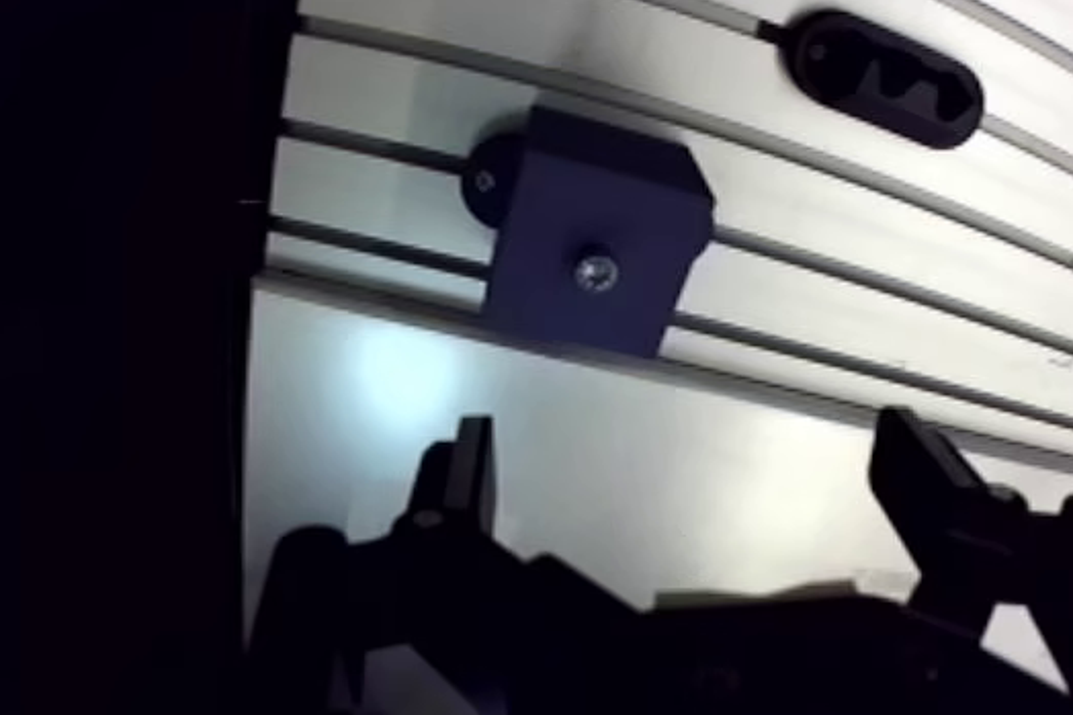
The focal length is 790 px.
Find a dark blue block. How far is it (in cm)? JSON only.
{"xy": [596, 234], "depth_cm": 29.7}
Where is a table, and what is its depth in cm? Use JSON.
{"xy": [1037, 337], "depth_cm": 40.6}
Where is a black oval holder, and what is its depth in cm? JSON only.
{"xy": [889, 74], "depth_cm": 30.4}
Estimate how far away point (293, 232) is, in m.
0.38
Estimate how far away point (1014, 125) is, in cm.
33.8
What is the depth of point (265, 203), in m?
0.37
